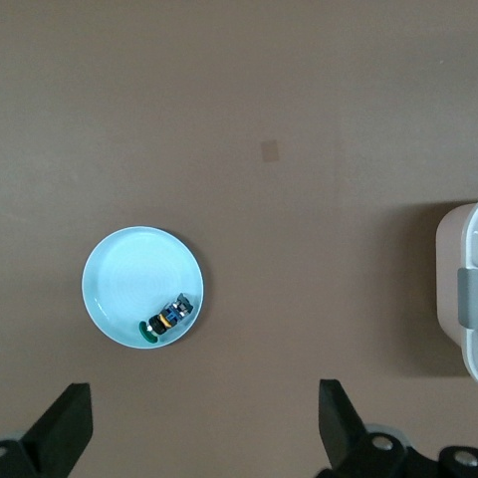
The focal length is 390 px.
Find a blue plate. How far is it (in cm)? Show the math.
Pixel: (119, 289)
Edge pixels: (142, 226), (142, 349)
Apparent size = 349 - 226 = 123 px
Real size ≈ 18.4 cm
Distance from the camera = focal length * real size / apparent size = 390 * 18.4 / 123 = 58.3 cm
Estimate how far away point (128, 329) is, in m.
0.595
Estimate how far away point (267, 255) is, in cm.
57.3
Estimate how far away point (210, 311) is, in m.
0.587
